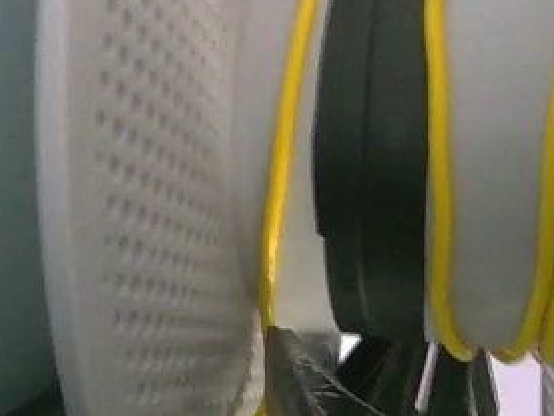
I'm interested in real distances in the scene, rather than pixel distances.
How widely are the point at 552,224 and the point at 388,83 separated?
0.040 metres

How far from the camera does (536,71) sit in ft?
0.484

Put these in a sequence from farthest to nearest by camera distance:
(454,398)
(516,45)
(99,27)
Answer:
(454,398)
(516,45)
(99,27)

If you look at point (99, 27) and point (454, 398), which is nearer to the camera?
point (99, 27)

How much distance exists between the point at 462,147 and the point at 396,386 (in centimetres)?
8.8

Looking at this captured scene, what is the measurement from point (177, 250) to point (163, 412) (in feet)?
0.089

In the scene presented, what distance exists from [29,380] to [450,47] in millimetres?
97

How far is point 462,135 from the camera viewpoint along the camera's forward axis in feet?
0.494

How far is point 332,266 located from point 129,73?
7.2 centimetres

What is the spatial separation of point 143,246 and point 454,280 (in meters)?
0.071

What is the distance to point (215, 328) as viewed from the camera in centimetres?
15.0

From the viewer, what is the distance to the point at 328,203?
0.526 feet

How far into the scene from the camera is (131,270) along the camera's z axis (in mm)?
114

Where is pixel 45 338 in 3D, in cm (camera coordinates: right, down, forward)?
(-3.8, 2.1, 12.5)

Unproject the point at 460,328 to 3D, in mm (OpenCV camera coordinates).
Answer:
(38, 26, 169)

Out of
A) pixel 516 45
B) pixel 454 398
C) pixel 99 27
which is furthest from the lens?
pixel 454 398

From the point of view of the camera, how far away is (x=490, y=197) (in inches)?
5.99

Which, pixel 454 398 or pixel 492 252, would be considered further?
pixel 454 398

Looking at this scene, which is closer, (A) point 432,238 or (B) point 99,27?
(B) point 99,27

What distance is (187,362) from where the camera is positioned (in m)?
0.136

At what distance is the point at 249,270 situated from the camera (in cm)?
16.7

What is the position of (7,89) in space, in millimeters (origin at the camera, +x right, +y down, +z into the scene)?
(-36, -16, 103)

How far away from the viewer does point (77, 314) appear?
0.097 metres
